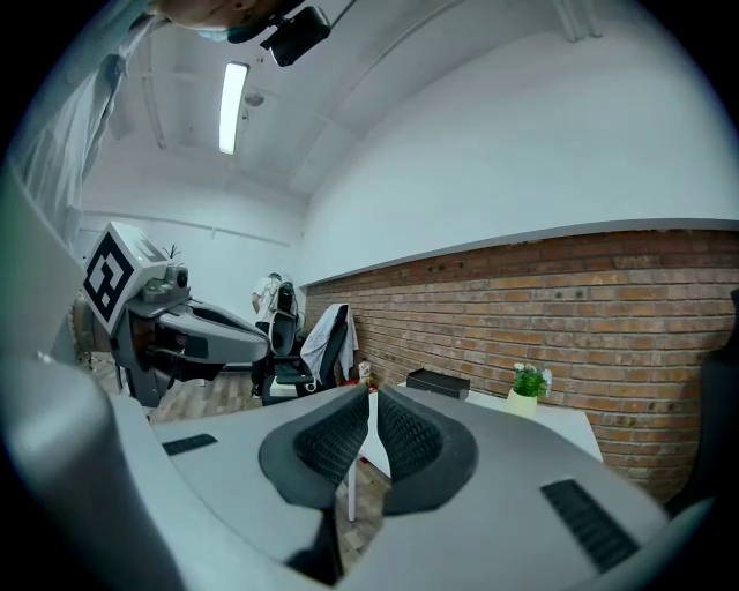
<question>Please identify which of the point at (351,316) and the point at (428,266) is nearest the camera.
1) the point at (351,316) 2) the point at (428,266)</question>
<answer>2</answer>
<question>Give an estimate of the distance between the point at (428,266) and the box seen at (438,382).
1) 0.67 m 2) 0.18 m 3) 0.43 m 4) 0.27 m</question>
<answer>1</answer>
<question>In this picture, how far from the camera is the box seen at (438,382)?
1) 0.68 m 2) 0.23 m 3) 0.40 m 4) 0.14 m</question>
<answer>1</answer>
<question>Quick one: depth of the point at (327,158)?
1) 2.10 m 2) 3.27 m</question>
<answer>1</answer>
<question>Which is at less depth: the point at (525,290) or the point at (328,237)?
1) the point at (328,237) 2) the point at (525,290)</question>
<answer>2</answer>
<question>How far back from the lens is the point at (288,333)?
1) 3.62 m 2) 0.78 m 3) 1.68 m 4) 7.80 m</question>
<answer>3</answer>
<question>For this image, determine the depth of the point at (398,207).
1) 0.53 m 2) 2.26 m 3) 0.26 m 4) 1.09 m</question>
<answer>4</answer>
